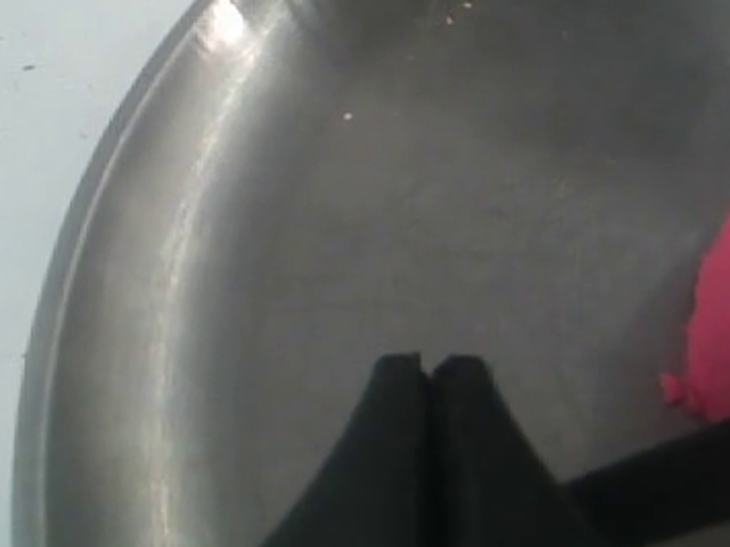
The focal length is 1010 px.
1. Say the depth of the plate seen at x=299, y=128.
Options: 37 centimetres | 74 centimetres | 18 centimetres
18 centimetres
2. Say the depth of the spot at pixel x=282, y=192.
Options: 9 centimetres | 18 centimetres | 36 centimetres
18 centimetres
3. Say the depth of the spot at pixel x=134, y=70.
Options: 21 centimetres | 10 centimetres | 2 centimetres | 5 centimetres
21 centimetres
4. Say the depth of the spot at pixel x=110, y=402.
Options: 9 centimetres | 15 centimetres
15 centimetres
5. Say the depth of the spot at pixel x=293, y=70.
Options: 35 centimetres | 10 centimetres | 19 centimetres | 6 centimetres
19 centimetres
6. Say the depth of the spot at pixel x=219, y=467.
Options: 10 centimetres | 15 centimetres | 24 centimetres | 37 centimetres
15 centimetres
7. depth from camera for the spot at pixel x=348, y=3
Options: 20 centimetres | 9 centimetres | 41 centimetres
20 centimetres
